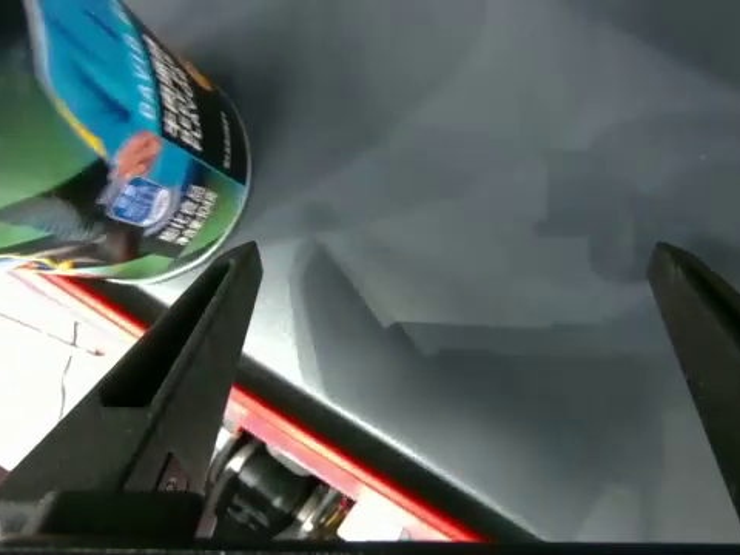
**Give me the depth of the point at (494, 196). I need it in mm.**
Around 145 millimeters

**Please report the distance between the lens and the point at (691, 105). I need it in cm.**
Around 13.5 centimeters

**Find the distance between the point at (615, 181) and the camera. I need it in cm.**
Around 13.7 centimeters

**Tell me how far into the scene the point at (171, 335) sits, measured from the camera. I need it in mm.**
Around 98 millimeters

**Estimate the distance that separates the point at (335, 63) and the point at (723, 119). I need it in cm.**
Around 11.4 centimeters

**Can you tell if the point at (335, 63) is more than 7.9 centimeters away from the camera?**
Yes

